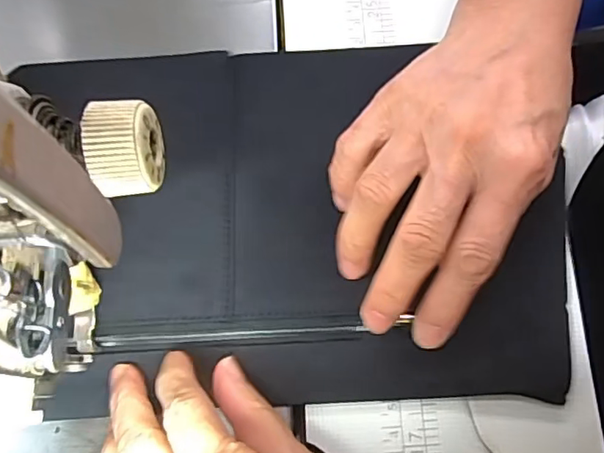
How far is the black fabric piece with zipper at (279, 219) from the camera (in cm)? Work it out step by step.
Edges: (39, 387), (570, 370)
Physical span ≈ 23.3 cm
Span in pixels = √((570 - 39)² + (387 - 370)²) = 531 px
Focal length ≈ 550 px
Distance = focal length × physical span / span in pixels = 550 × 23.3 / 531 = 24.1 cm
